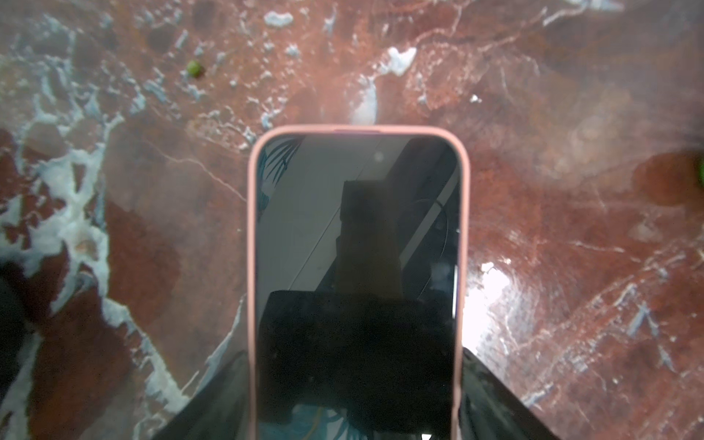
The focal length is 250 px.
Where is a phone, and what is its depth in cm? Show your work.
Location: (359, 227)
Edges: (248, 282), (464, 282)
Apparent size = 464 - 248 = 216 px
Actual size ≈ 8.0 cm
Distance from the camera = focal length × actual size / apparent size = 250 × 8.0 / 216 = 9.3 cm
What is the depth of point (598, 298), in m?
0.09
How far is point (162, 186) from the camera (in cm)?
9.5
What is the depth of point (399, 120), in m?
0.09
